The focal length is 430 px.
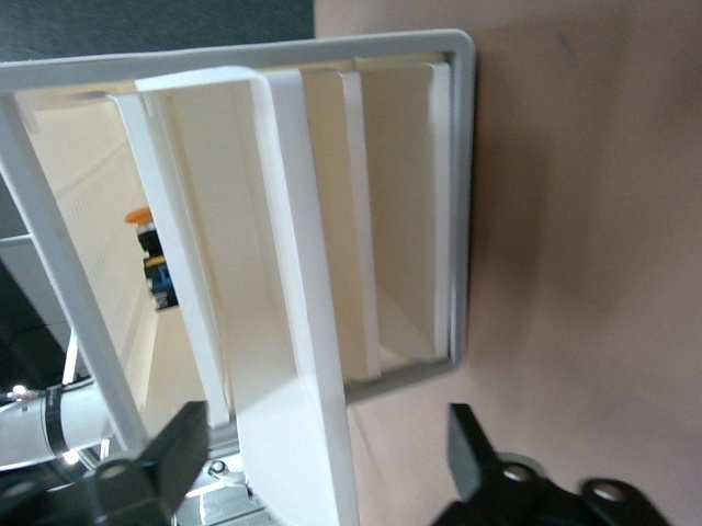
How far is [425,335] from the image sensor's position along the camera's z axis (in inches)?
15.87

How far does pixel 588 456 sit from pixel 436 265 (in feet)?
0.559

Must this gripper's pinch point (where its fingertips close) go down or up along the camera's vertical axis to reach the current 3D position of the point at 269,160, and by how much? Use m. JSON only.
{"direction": "up", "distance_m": 0.108}

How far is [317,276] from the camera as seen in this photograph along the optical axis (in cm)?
19.2

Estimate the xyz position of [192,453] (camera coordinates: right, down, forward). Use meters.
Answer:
(-0.053, 0.060, 0.137)

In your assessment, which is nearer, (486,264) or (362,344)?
(486,264)

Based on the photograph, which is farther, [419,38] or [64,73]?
[419,38]

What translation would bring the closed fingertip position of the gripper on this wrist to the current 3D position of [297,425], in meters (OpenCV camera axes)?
(-0.032, 0.056, 0.153)

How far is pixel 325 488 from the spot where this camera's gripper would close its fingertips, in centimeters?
11.6

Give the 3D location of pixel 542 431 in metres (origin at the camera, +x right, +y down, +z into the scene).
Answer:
(0.132, 0.115, 0.297)

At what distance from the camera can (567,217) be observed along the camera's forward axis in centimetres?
23.9

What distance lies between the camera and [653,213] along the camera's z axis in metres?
0.191

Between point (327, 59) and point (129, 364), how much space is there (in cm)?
27.2

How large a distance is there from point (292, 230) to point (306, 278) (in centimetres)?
2.3

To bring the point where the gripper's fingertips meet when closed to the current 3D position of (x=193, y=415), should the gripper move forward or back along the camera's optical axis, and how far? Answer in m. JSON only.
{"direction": "back", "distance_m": 0.026}

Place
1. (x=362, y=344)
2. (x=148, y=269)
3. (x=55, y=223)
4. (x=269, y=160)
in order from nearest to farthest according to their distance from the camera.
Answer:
(x=269, y=160)
(x=55, y=223)
(x=148, y=269)
(x=362, y=344)

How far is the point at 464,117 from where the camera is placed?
303 mm

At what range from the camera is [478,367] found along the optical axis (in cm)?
36.7

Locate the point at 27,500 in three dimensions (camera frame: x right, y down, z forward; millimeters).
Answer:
(-72, 52, 94)

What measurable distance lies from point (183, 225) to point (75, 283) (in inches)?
2.93

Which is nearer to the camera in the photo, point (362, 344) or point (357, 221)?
point (357, 221)

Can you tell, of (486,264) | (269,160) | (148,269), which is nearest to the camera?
(269,160)

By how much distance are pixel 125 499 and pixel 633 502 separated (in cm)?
11.3

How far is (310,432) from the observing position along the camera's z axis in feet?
1.021

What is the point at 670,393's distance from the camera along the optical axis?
0.653 ft

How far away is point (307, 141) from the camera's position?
167 mm

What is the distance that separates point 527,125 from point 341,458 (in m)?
0.223
